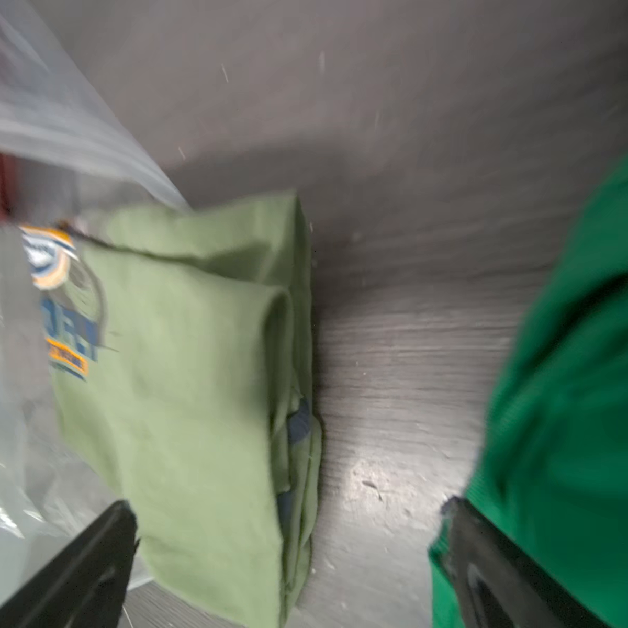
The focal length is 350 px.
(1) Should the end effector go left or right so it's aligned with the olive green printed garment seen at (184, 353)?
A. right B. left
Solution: B
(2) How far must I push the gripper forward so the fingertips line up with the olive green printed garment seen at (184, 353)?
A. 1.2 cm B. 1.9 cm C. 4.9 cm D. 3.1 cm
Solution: C
